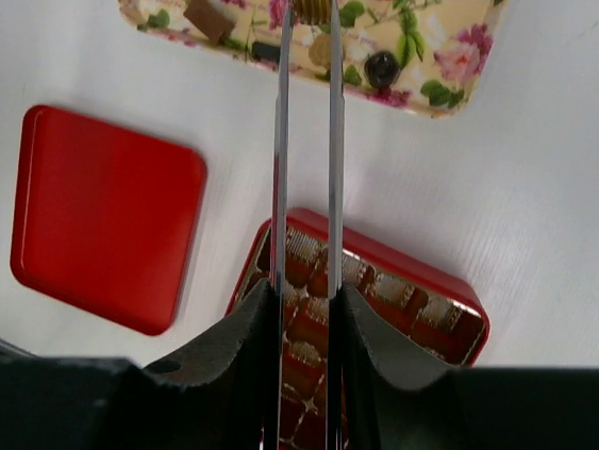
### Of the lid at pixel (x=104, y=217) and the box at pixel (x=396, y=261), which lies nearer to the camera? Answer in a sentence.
Between the lid at pixel (x=104, y=217) and the box at pixel (x=396, y=261), the one more in the foreground is the box.

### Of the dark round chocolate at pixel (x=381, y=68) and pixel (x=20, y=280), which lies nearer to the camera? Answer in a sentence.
Between the dark round chocolate at pixel (x=381, y=68) and pixel (x=20, y=280), the one more in the foreground is the dark round chocolate at pixel (x=381, y=68).

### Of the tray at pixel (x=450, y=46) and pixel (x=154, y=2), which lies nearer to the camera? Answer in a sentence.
Between the tray at pixel (x=450, y=46) and pixel (x=154, y=2), the one more in the foreground is the tray at pixel (x=450, y=46).

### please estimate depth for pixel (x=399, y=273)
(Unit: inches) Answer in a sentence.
From the viewpoint of this photo, pixel (x=399, y=273) is 11.4 in away.

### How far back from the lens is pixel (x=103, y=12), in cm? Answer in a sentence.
From where the picture was taken, pixel (x=103, y=12) is about 37.0 cm away.

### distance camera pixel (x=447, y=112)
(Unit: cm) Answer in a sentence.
The distance from the camera to pixel (x=447, y=112) is 30.5 cm.

